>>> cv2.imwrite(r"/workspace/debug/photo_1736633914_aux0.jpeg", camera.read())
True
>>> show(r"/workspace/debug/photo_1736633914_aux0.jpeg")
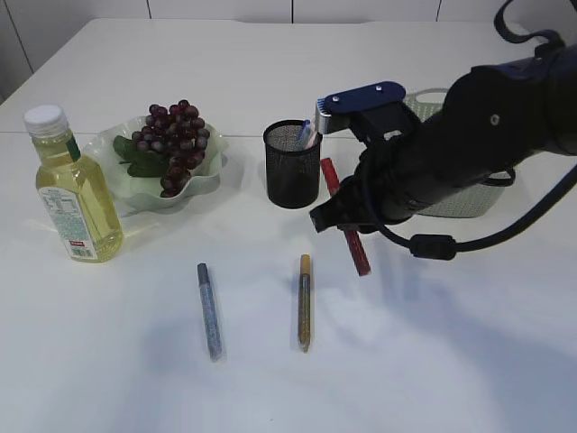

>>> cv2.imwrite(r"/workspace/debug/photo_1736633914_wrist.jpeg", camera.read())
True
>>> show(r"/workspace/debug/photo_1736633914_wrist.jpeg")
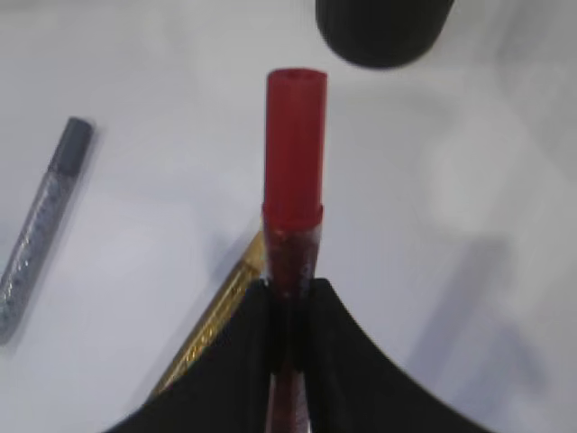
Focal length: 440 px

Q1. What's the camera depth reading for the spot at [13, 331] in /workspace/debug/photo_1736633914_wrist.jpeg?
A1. 9.5 inches

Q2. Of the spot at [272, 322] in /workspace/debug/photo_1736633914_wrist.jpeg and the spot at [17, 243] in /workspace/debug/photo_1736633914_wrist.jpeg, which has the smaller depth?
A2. The spot at [272, 322] in /workspace/debug/photo_1736633914_wrist.jpeg

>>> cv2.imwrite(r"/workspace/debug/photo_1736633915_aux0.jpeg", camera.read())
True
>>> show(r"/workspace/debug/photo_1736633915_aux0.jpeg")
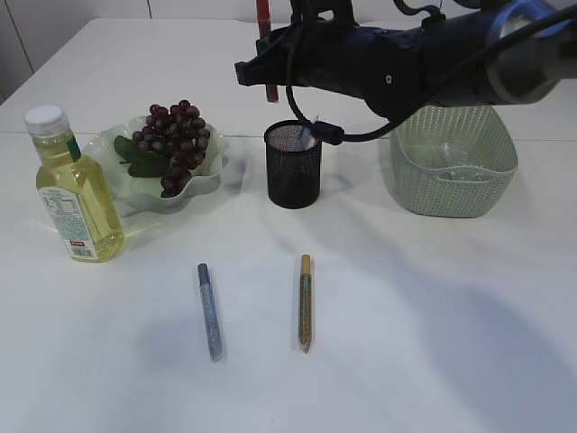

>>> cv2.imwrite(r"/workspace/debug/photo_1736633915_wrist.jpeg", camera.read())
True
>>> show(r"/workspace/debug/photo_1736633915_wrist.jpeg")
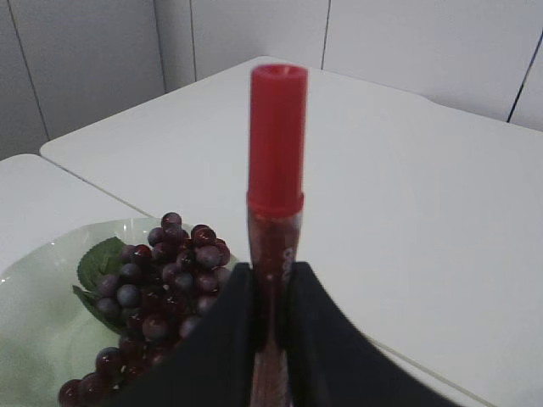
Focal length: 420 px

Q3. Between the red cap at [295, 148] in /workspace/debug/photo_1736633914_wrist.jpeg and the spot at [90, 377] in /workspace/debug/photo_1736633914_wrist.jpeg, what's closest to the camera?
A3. The red cap at [295, 148] in /workspace/debug/photo_1736633914_wrist.jpeg

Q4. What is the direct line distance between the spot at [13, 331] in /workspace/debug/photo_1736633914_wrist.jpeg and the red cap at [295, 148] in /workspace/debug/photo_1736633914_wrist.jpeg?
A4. 9.0 inches

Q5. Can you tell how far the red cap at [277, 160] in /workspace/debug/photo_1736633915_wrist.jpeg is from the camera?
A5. 3.6 inches

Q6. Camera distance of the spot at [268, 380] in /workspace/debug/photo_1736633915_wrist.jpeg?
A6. 4.7 inches

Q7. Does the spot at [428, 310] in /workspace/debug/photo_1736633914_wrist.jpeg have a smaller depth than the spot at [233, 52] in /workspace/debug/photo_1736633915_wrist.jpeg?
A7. Yes

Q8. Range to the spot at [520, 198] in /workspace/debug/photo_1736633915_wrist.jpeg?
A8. 22.3 inches

